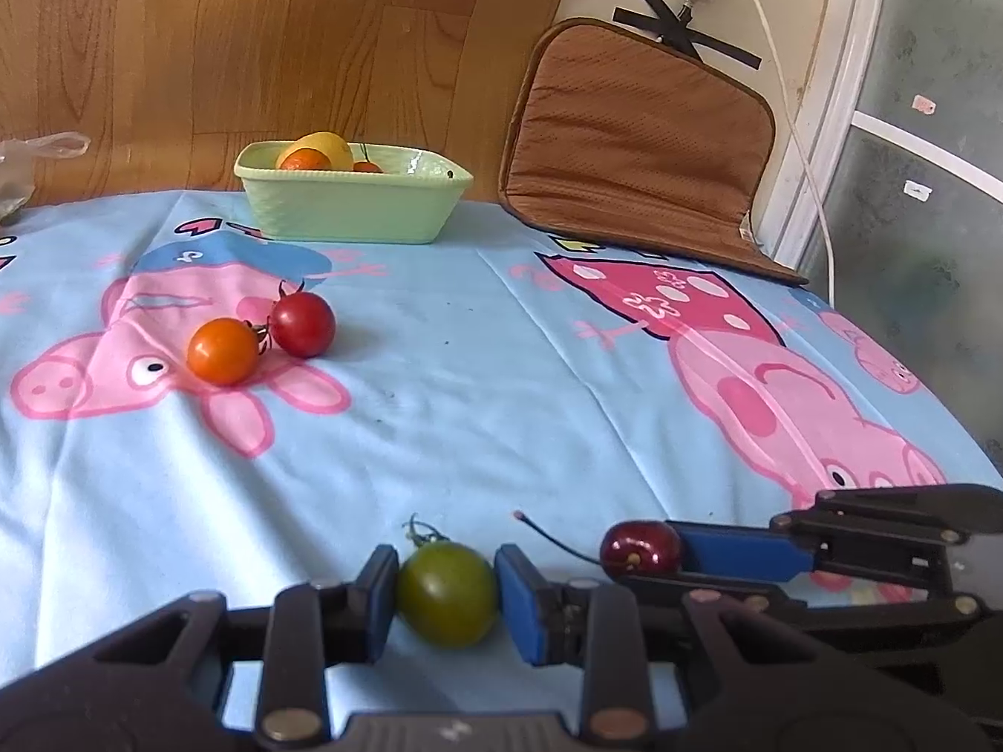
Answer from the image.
<question>After the green tomato at [447, 592] and the orange tomato at [224, 351] trade places, the orange tomato at [224, 351] ends up on which side of where it started in the image, left or right? Return JSON.</question>
<answer>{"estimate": "right"}</answer>
<question>If a card slides sideways across the lens and the green tomato at [447, 592] is still visible after the orange tomato at [224, 351] is hidden, which side did the card come from, right or left? Return JSON.</question>
<answer>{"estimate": "left"}</answer>
<question>Viewed in portrait after a clockwise quarter-turn, does the red tomato at [302, 323] lie toward the top or bottom? Return JSON.</question>
<answer>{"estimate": "top"}</answer>
<question>Which of the orange tomato at [224, 351] or the green tomato at [447, 592] leaves more empty space between itself and the bottom of the image? Return JSON.</question>
<answer>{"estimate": "the orange tomato"}</answer>
